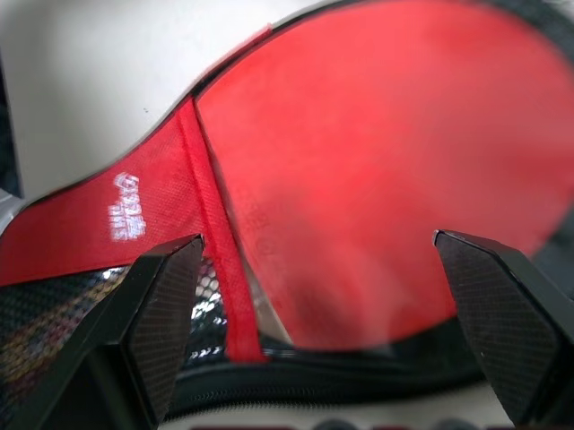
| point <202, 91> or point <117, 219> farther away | point <202, 91> |
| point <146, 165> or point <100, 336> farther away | point <146, 165> |
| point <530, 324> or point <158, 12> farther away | point <158, 12> |
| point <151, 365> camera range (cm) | 7 |
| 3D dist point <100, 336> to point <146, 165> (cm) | 12 |
